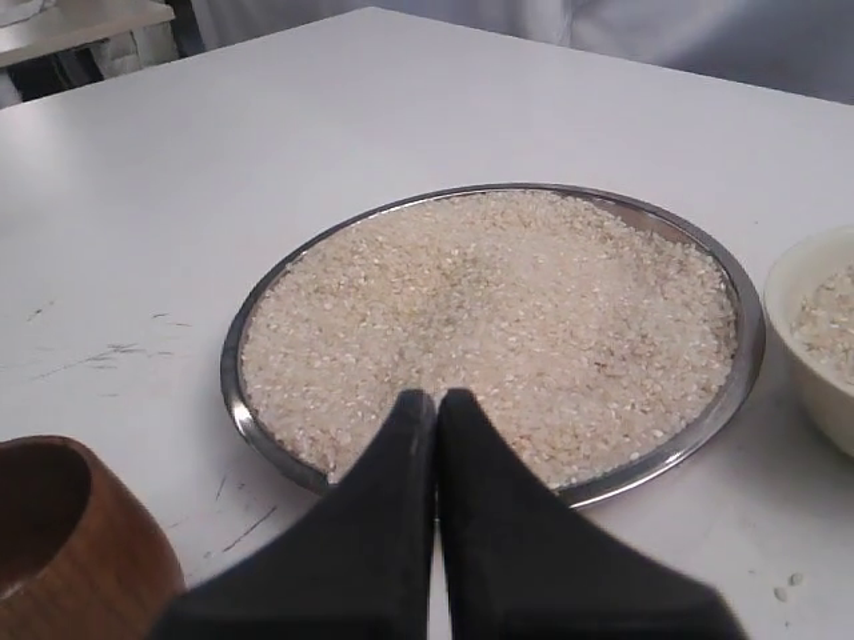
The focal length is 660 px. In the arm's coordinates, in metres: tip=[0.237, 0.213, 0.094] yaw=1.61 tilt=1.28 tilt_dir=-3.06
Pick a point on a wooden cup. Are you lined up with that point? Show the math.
Wooden cup: pixel (90, 570)
Where the gripper would land if lowered vertically: below the picture
Gap right in the picture ≈ -0.094 m
Gap up in the picture ≈ 0.018 m
Picture right, in the arm's axes = (cos(yaw), sin(yaw)) = (cos(1.61), sin(1.61)) = (-0.039, 0.999)
Picture up, in the arm's axes = (-sin(yaw), cos(yaw)) = (-0.999, -0.039)
Move = gap right × picture right + gap up × picture up = -0.094 × (-0.039, 0.999) + 0.018 × (-0.999, -0.039) = (-0.014, -0.095) m
Target = tip + move = (0.237, 0.213) + (-0.014, -0.095) = (0.223, 0.118) m
Distance to move = √((-0.014)² + (-0.095)²) = 0.096 m
Lined up (within 0.02 m)? 0.096 ≥ 0.02, so no
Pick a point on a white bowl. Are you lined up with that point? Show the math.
White bowl: pixel (825, 254)
Where the gripper would land if lowered vertically: below the picture
Gap right in the picture ≈ 0.156 m
Gap up in the picture ≈ 0.151 m
Picture right, in the arm's axes = (cos(yaw), sin(yaw)) = (cos(1.61), sin(1.61)) = (-0.039, 0.999)
Picture up, in the arm's axes = (-sin(yaw), cos(yaw)) = (-0.999, -0.039)
Move = gap right × picture right + gap up × picture up = 0.156 × (-0.039, 0.999) + 0.151 × (-0.999, -0.039) = (-0.157, 0.150) m
Target = tip + move = (0.237, 0.213) + (-0.157, 0.150) = (0.080, 0.363) m
Distance to move = √((-0.157)² + 0.150²) = 0.217 m
Lined up (within 0.02 m)? 0.217 ≥ 0.02, so no
